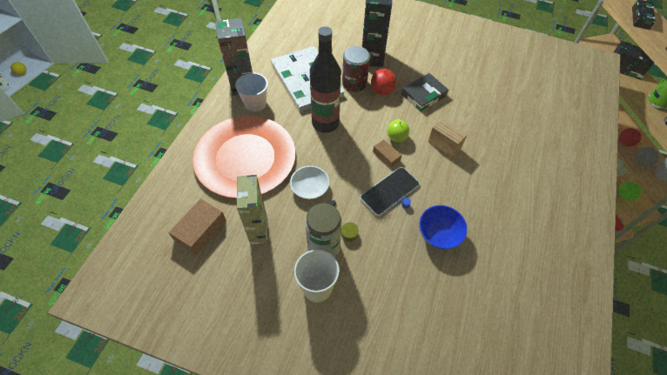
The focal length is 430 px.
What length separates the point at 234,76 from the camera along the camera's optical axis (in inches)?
46.54

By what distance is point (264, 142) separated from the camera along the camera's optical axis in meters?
1.151

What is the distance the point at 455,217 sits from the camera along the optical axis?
101.0 centimetres

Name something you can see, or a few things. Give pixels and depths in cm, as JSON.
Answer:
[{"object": "bottle", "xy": [325, 85], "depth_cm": 102.7}, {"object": "phone", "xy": [389, 191], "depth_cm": 107.0}, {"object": "jar", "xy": [324, 229], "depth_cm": 85.8}, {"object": "bowl", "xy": [309, 182], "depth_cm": 108.7}]

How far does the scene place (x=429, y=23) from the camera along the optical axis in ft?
4.681

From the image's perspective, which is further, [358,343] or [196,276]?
[196,276]

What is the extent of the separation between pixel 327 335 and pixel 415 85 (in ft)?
2.404

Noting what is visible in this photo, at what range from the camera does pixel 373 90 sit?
123.1cm

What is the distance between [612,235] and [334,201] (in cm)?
68.3

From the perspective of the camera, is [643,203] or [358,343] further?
[643,203]

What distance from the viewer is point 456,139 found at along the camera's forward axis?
1.091 metres

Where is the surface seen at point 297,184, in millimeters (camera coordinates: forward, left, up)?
(1079, 89, 6)

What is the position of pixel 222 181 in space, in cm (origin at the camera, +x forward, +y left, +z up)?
(107.9, 27.2, 1.5)

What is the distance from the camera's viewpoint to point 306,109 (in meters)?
1.218

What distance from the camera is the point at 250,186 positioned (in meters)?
0.881

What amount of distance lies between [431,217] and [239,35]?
0.648 m

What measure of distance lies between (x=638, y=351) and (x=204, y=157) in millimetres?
1777
